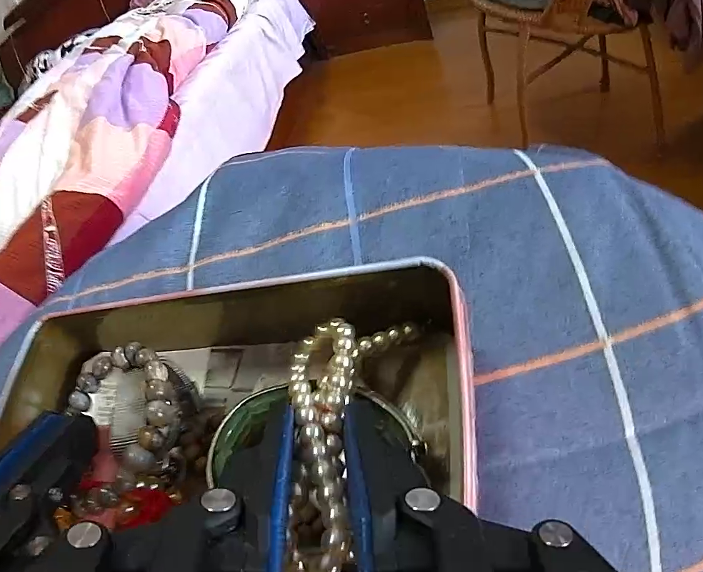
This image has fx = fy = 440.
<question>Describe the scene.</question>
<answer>An open metal tin holding beaded jewellery and a round green item sits on a blue cloth with white and orange lines. Dark gripper jaws with blue edges reach into the tin. Behind are a bed with a colourful cover, a wooden floor and the legs of a chair.</answer>
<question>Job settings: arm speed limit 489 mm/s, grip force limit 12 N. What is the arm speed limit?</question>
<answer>489 mm/s</answer>
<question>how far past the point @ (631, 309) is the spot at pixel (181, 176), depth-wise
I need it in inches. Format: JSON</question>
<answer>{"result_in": 25}</answer>
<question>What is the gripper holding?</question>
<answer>A string of shiny pearl-like beads</answer>
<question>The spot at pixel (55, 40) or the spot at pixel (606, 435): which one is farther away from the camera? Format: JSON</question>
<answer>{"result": "spot at pixel (55, 40)"}</answer>
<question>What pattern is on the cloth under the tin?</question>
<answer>Crossing white, light blue and orange lines</answer>
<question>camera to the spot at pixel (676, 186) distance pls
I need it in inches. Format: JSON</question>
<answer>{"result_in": 35}</answer>
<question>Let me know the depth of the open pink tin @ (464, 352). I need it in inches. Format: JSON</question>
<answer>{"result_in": 4}</answer>
